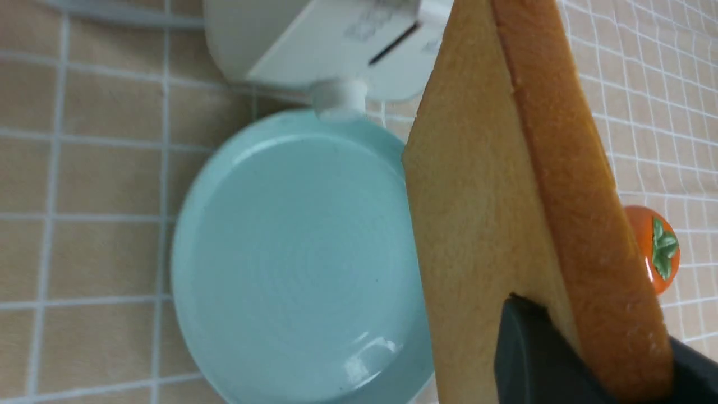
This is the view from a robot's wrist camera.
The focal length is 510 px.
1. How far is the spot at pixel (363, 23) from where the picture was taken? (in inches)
8.4 in
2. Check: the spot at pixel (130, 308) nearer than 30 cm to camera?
yes
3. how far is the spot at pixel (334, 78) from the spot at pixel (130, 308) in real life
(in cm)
15.0 cm
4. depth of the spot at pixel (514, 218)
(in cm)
10.2 cm
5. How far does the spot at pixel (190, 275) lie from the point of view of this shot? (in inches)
9.9 in
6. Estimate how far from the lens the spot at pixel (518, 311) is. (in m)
0.106 m
